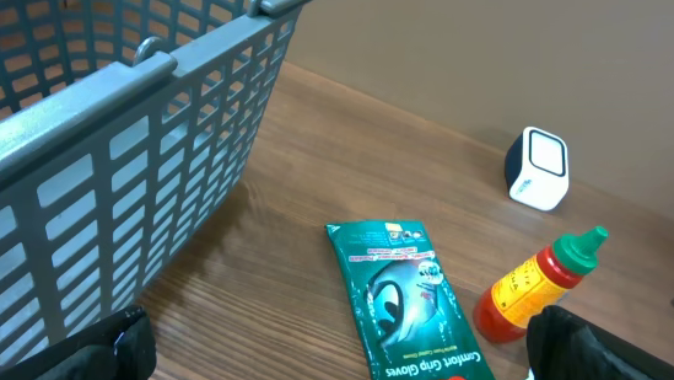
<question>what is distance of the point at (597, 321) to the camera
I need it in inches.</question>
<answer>21.0</answer>
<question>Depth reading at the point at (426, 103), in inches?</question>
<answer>30.1</answer>
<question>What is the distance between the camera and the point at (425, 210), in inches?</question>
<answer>23.1</answer>
